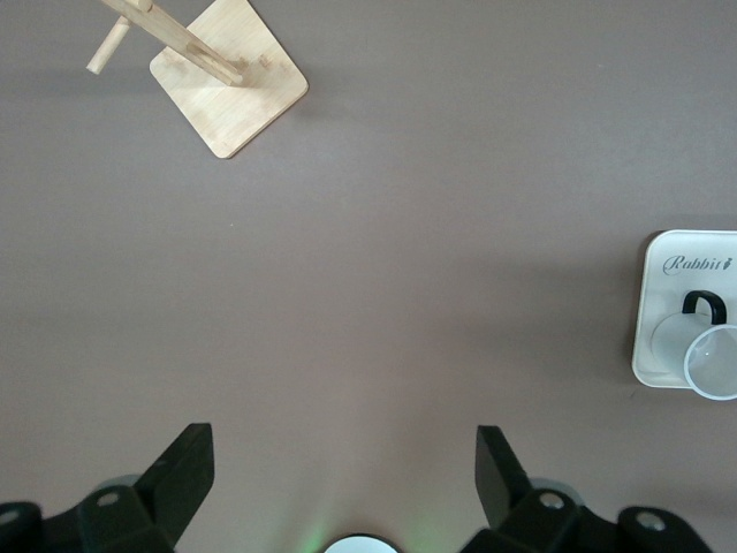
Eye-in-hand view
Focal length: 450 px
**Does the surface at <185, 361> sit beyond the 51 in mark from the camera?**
No.

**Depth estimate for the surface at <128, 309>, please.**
Somewhere near 26.4 in.

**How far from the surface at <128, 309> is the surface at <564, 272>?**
Straight line: 25.2 in.

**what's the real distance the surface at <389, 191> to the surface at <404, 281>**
My estimate is 5.0 in.

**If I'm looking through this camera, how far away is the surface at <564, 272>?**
About 24.2 in from the camera.

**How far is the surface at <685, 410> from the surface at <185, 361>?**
Around 29.1 in.

